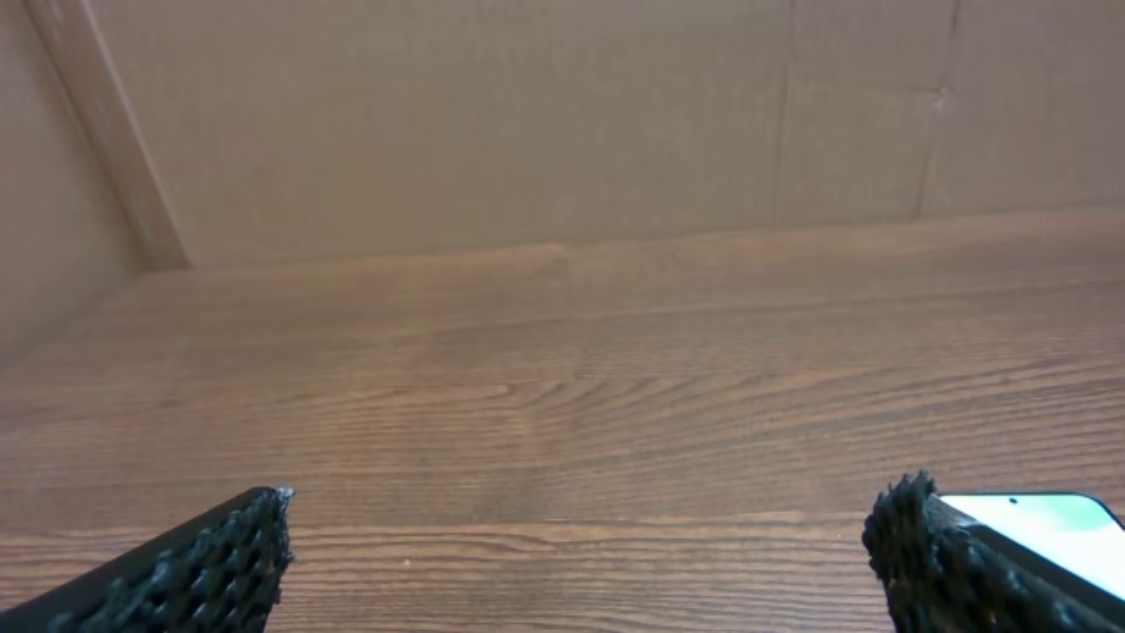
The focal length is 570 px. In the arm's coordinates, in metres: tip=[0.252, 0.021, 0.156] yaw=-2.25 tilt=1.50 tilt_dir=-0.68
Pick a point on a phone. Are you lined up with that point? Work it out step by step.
Phone: pixel (1057, 533)
Where the gripper would land if lowered vertically: below the picture
Error right in the picture ≈ 0.213 m
Error up in the picture ≈ 0.109 m
Picture right, in the arm's axes = (cos(yaw), sin(yaw)) = (cos(-2.25), sin(-2.25)) = (-0.628, -0.778)
Picture up, in the arm's axes = (-sin(yaw), cos(yaw)) = (0.778, -0.628)
Move = error right · picture right + error up · picture up = 0.213 · (-0.628, -0.778) + 0.109 · (0.778, -0.628) = (-0.049, -0.234) m
Goal = tip + move = (0.252, 0.021) + (-0.049, -0.234) = (0.203, -0.213) m
Distance to move = √((-0.049)² + (-0.234)²) = 0.239 m
Lined up (within 0.02 m)? 0.239 ≥ 0.02, so no
